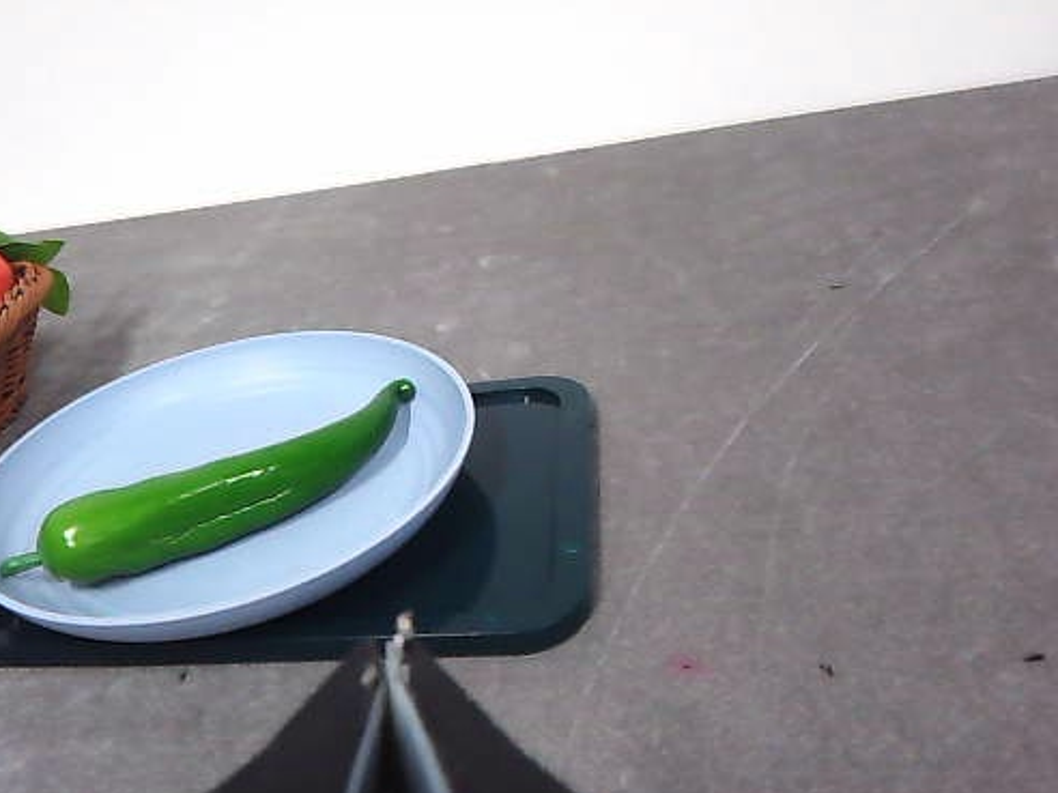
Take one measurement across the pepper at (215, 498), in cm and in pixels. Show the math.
Physical span ~ 15.1 cm
Endpoints: (5, 575), (387, 435)
Span in the image = sqrt((387 - 5)**2 + (575 - 435)**2) = 407 px
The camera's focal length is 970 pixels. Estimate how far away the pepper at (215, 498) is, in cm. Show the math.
Depth = focal length * physical span / span in the image = 970 * 15.1 / 407 = 36.0 cm
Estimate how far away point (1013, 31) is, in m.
0.635
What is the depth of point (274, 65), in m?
0.700
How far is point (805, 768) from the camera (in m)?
0.244
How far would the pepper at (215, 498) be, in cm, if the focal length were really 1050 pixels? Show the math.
Depth = focal length * physical span / span in the image = 1050 * 15.1 / 407 = 39.0 cm
